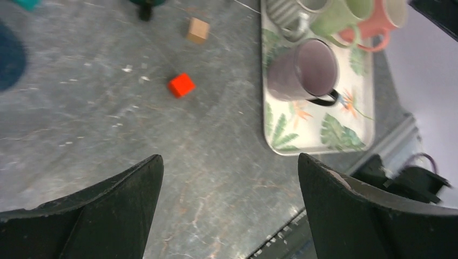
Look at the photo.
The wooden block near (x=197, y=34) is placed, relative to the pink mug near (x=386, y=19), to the left in this shot.
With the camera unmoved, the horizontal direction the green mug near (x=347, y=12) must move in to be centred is left.
